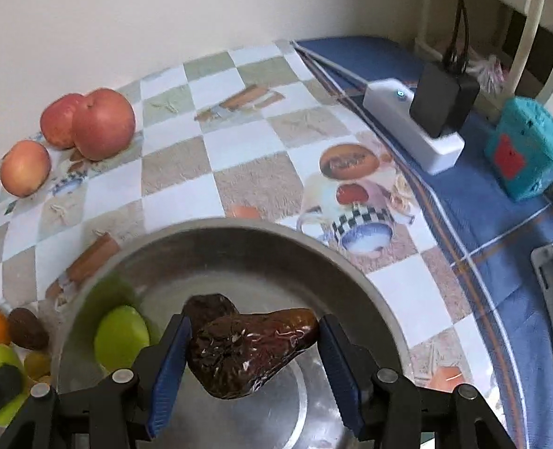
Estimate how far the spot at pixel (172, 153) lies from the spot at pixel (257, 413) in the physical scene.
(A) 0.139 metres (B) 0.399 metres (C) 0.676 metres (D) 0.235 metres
D
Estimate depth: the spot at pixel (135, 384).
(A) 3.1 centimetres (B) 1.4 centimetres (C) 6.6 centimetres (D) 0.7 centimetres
C
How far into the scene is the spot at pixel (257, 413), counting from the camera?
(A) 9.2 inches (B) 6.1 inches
B
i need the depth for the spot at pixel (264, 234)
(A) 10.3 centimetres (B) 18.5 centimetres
B
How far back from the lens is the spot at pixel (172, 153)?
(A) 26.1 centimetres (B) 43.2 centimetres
A
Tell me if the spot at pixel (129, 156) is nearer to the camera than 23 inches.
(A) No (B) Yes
B
